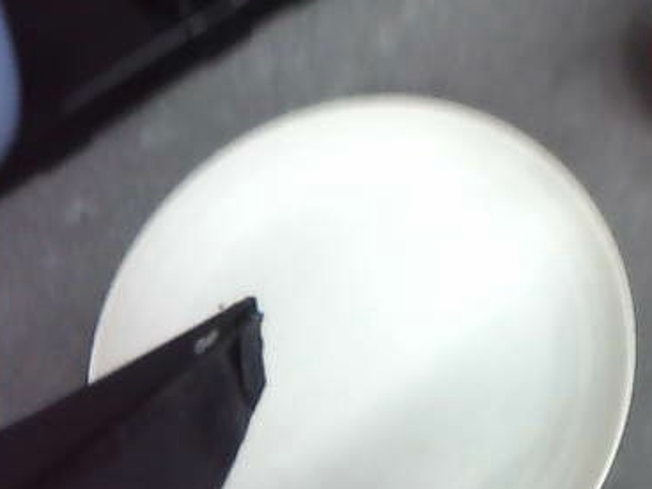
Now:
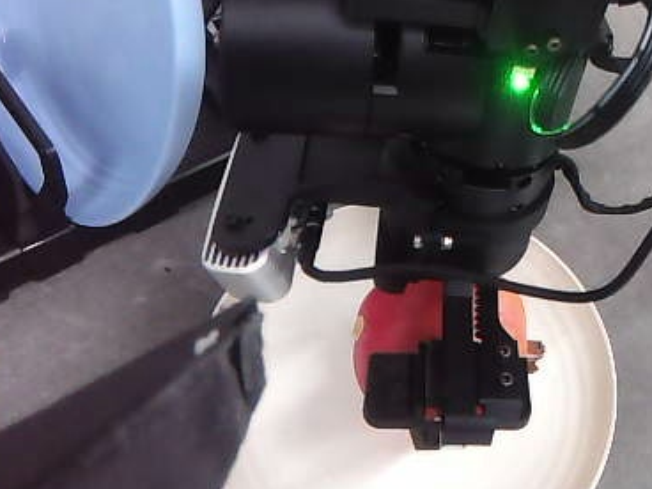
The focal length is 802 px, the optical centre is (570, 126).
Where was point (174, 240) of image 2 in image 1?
[86, 181]
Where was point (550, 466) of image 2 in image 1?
[548, 455]
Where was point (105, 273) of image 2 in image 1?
[7, 232]
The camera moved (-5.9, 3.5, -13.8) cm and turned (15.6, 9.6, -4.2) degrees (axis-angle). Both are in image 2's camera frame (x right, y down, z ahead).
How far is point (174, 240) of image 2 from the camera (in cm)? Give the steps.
Match in image 1: (86, 181)
Lens distortion: small
Without the rotation = (86, 181) rotated by (-15.6, -9.6, 4.2) degrees = (-169, 385)
Disparity in x = -169 - 174 = -343 px
Pixels from centre = -169 - 570 = -739 px
Depth = (focal length · move right - pixels from centre · move ahead) / disparity = (802 · (-5.9) - (-739) · (-13.8)) / (-343) = (-4731.8 - 10198.2) / (-343) = -14930 / (-343) = 43.5 cm
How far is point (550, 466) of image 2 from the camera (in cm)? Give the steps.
Match in image 1: (548, 455)
Lens distortion: small
Without the rotation = (548, 455) rotated by (-15.6, -9.6, 4.2) degrees = (357, 755)
Disparity in y = 755 - 466 = 289 px
Pixels from centre = 755 - 126 = 629 px
Depth = (focal length · move down - pixels from centre · move ahead) / disparity = (802 · 3.5 - 629 · (-13.8)) / 289 = (2807 - (-8680.2)) / 289 = 11487.2 / 289 = 39.7 cm
